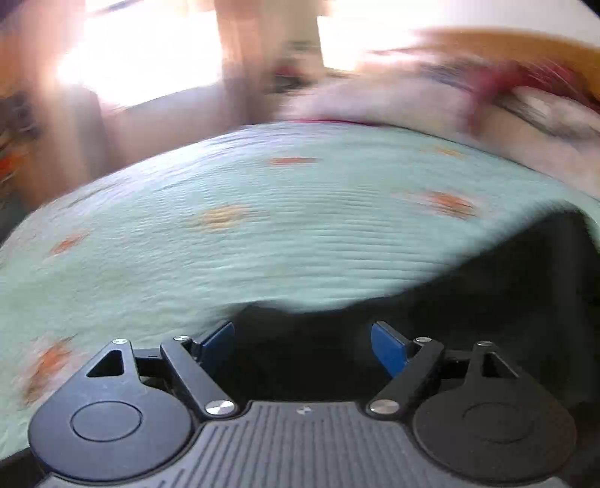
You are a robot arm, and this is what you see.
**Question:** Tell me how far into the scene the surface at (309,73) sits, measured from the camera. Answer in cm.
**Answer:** 200.5 cm from the camera.

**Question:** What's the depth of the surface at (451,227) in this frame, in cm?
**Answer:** It's roughly 30.2 cm from the lens.

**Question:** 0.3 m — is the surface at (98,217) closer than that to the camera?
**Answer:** No.

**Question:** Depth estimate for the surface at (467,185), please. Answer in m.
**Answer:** Looks like 0.406 m.

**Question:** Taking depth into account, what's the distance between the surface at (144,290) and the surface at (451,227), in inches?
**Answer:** I'd say 14.0 in.

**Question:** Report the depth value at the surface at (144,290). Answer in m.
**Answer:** Depth: 0.262 m.

